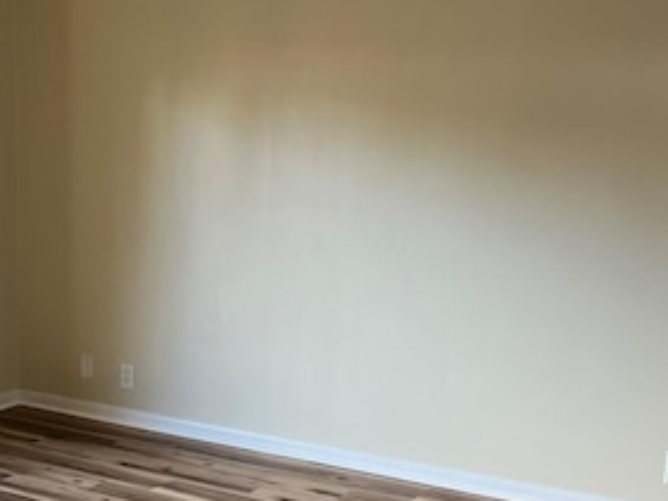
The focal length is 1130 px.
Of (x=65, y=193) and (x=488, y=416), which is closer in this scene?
(x=488, y=416)

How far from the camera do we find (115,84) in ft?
18.1

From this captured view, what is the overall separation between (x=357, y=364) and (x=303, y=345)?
11.0 inches

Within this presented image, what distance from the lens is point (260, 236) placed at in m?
5.24

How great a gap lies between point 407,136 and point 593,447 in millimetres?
1472

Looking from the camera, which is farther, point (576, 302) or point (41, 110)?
point (41, 110)

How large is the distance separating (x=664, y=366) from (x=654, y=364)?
0.03 m

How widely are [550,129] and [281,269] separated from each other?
1.34 metres

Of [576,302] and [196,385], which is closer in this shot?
[576,302]

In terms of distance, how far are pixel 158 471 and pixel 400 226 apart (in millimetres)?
1504

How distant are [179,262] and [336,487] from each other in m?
1.38

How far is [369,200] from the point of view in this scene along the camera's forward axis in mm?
4975

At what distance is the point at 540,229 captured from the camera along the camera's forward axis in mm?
4652

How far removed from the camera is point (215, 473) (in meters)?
4.91

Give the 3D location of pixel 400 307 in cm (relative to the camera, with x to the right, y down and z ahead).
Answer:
(28, 25, 494)

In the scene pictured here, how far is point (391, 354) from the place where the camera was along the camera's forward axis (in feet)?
16.3

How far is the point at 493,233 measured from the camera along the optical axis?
4732 millimetres

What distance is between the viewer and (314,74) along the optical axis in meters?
5.05

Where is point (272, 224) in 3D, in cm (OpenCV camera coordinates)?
(-29, -12, 520)

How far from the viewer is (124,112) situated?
5504 mm

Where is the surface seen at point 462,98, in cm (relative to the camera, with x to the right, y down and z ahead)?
(51, -61, 477)
